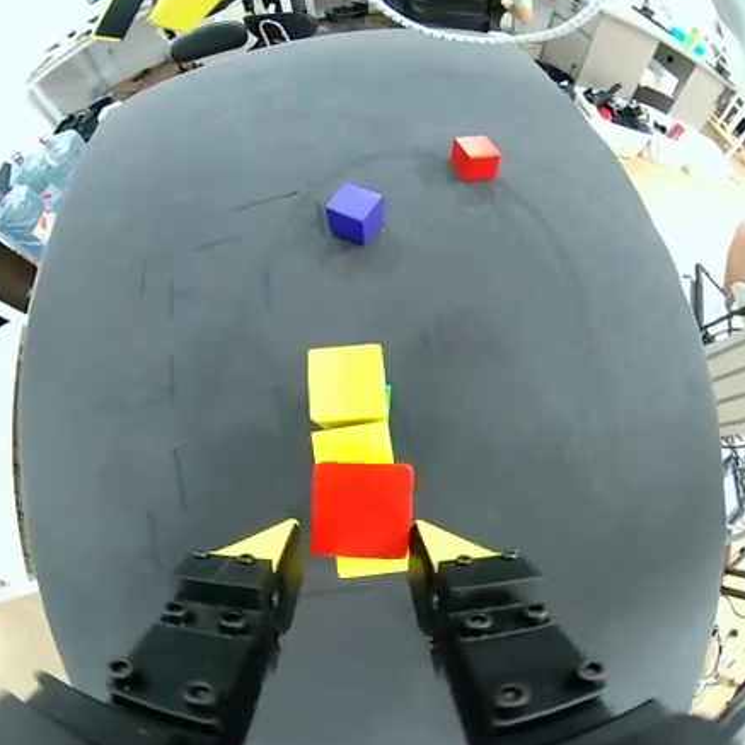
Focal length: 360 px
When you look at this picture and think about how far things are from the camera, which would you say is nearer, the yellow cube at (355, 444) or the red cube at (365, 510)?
red cube
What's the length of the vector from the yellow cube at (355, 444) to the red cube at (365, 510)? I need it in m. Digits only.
0.036
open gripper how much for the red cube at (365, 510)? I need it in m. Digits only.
0.031
